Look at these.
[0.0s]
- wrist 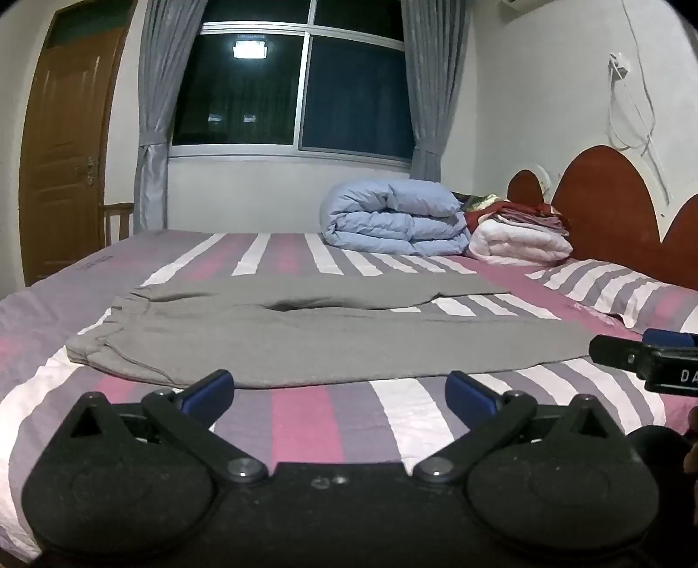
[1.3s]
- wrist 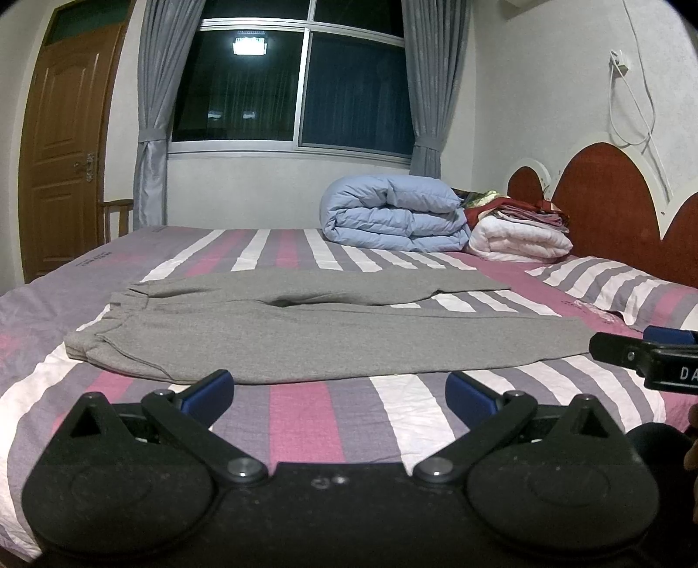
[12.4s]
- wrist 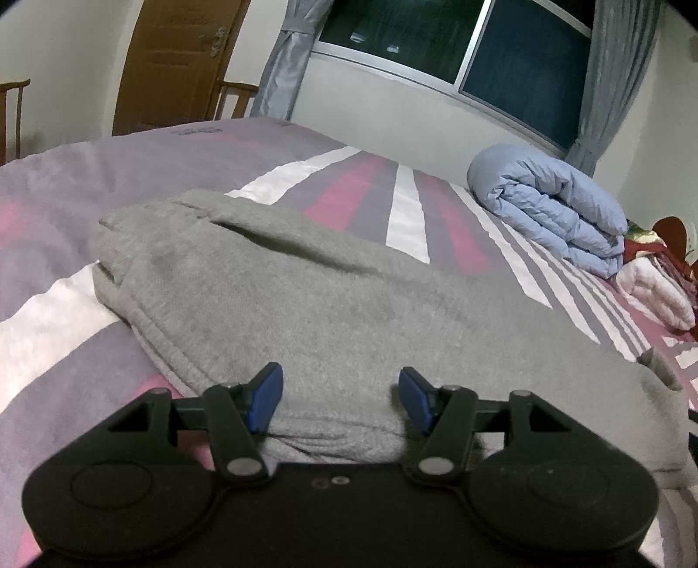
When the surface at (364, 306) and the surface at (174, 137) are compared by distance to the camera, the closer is the surface at (364, 306).
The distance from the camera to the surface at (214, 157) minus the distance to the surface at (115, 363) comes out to 34.4 cm.
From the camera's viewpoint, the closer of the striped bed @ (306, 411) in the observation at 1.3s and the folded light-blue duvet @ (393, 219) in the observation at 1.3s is the striped bed.
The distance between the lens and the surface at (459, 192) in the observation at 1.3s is 138.1 cm.
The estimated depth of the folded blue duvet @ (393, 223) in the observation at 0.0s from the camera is 113.0 cm.
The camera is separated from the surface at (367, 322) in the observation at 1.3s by 49.1 cm.
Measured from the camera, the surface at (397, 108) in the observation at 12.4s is 149.5 cm away.
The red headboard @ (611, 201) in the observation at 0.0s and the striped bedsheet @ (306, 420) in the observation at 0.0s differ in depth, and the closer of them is the striped bedsheet.
